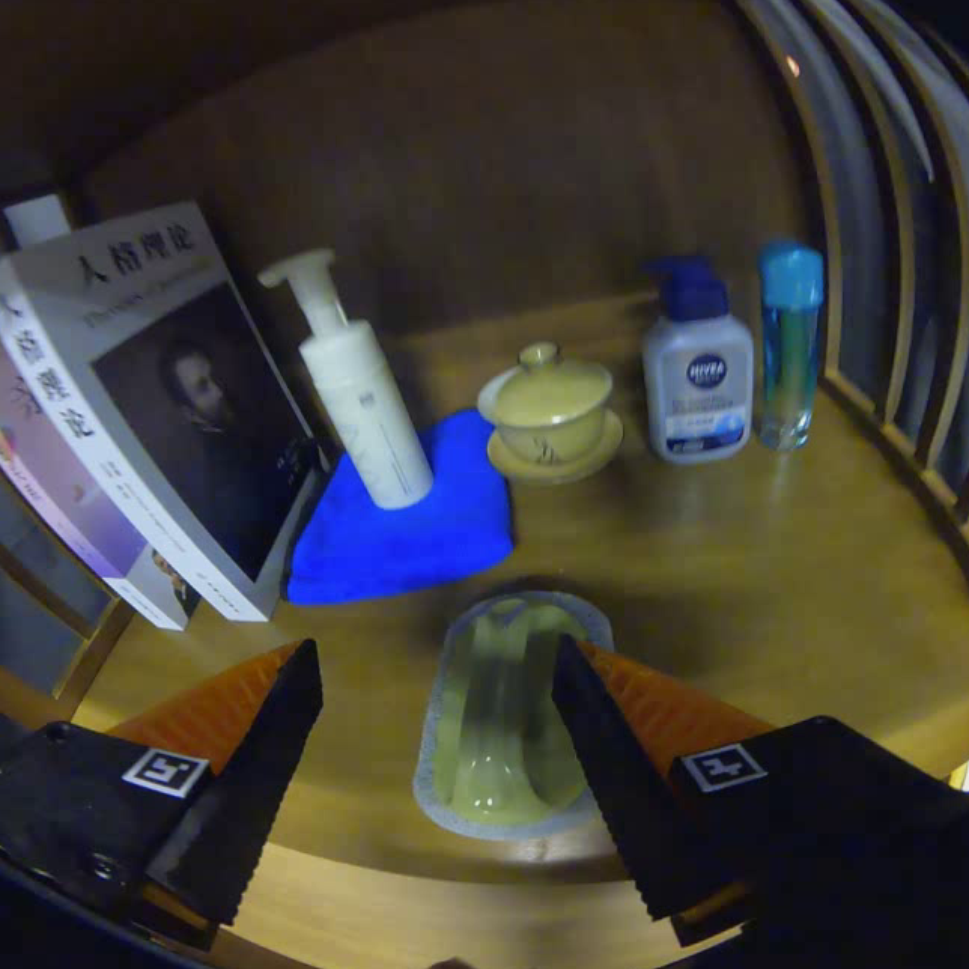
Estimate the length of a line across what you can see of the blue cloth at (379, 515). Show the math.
Real span ≈ 12.4 cm
Endpoints: (300, 536), (504, 484)
Apparent span = √((504 - 300)² + (536 - 484)²) = 211 px
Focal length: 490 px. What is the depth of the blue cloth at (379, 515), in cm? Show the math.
Distance from the camera = focal length · real span / apparent span = 490 · 12.4 / 211 = 28.8 cm
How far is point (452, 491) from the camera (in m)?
0.288
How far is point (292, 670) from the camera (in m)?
0.122
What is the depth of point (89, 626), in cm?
26.0
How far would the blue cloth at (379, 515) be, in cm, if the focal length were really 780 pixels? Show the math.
Distance from the camera = focal length · real span / apparent span = 780 · 12.4 / 211 = 45.8 cm
